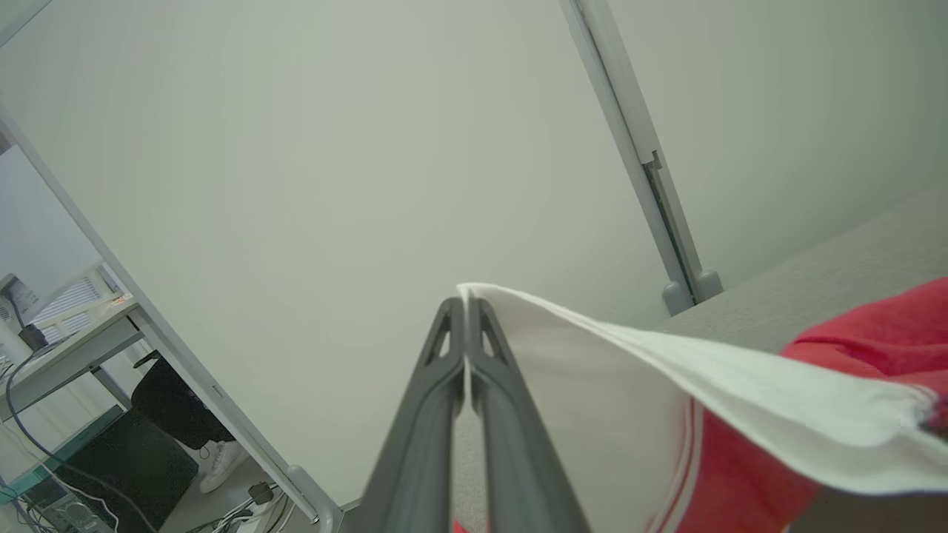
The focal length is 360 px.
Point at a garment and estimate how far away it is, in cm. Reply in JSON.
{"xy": [166, 400], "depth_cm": 143.1}
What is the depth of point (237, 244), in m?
0.678
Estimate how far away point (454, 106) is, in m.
0.618
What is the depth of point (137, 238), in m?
0.666
